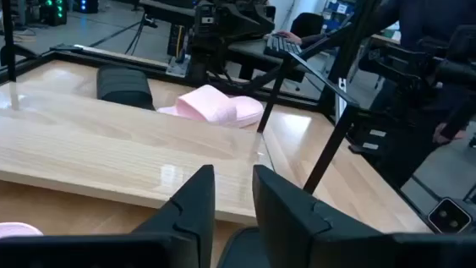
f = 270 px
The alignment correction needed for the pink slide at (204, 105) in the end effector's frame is 1.8 cm left and 7.7 cm down.
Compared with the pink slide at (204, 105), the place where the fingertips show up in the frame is lower.
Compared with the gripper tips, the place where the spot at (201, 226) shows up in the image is lower.
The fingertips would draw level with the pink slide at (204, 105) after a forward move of 38.0 cm.
